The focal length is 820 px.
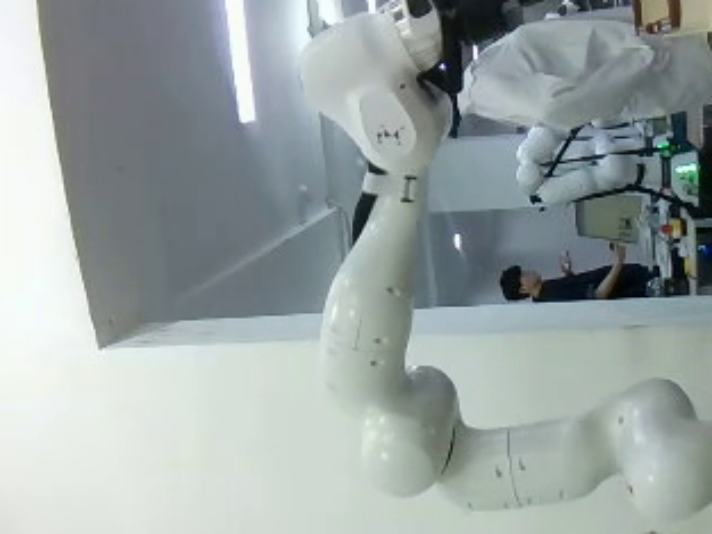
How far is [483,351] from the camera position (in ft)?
6.516

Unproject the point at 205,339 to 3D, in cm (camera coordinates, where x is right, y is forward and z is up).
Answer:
(-42.8, 229.0, -20.1)

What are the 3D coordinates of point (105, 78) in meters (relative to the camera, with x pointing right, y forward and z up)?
(-0.784, 2.439, 0.595)

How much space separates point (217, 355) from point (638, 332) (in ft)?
3.650

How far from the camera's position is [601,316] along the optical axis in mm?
1998

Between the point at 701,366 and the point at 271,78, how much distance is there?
2.533 metres

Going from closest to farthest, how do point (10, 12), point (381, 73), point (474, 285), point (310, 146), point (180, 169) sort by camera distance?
point (381, 73) → point (10, 12) → point (180, 169) → point (310, 146) → point (474, 285)

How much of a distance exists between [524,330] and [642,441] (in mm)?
1055

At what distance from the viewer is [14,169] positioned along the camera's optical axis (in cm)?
224.4

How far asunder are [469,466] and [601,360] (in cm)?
102.8

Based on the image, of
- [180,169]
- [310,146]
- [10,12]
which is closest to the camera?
[10,12]

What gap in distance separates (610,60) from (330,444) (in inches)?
48.74

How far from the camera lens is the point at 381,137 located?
872 mm

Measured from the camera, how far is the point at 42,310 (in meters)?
2.335

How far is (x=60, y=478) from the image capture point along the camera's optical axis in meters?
2.485

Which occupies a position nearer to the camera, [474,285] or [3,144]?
[3,144]

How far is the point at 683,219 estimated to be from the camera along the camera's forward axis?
292.9 centimetres

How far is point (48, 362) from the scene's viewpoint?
2374 mm

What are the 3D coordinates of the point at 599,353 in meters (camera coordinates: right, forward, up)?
(0.588, 1.911, -0.205)

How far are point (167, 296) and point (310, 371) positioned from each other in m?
0.813

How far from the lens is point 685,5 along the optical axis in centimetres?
65.8

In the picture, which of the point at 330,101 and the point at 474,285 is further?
the point at 474,285

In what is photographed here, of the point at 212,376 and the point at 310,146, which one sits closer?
the point at 212,376
